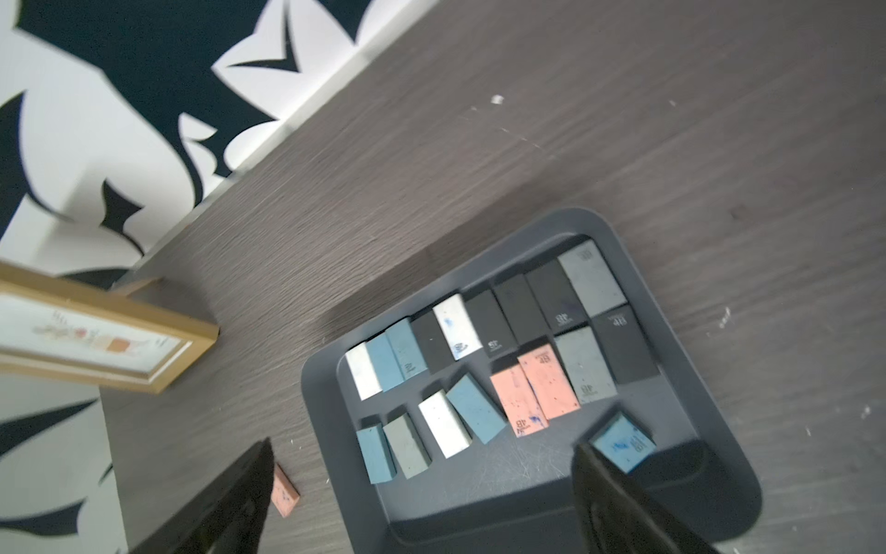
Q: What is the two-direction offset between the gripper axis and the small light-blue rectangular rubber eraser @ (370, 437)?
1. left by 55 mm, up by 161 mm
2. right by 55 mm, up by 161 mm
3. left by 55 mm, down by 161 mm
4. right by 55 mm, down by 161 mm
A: 3.
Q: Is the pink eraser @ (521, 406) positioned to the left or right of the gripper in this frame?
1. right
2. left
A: 1.
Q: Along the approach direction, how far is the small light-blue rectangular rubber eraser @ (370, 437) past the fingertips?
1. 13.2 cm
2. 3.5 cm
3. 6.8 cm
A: 1.
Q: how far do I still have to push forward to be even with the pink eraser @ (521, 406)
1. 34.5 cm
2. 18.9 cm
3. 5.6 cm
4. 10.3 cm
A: 4.
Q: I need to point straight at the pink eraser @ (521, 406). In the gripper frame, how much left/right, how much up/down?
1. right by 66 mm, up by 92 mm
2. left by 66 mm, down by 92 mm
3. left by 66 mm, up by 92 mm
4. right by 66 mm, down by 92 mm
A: 4.
